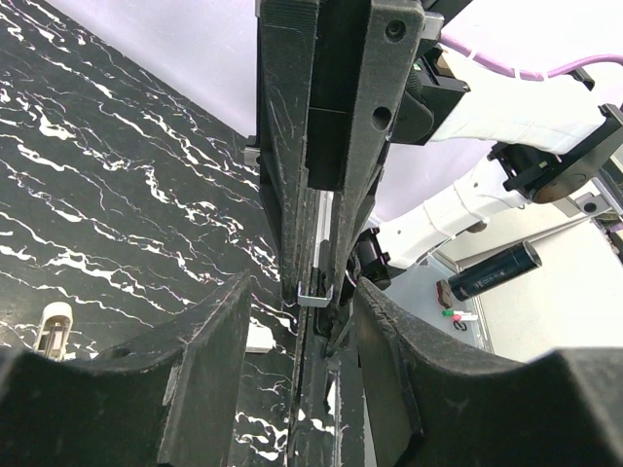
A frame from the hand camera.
Input: Of pixel (128, 226) and pixel (223, 341), which lies nearer to the camera?
Output: pixel (223, 341)
Input: How far does the camera sit from pixel (262, 429)?
Output: ~17.9 inches
Input: Tell me by how much pixel (222, 176) is farther from the camera than pixel (526, 129).
Output: ~11.3 inches
Input: please estimate depth for pixel (447, 325)
Output: ~34.2 inches
Input: what is distance of pixel (27, 164) to the camera
Output: ~17.3 inches
Input: Pixel (27, 164) from pixel (223, 341), distance?
Output: ~18.3 inches
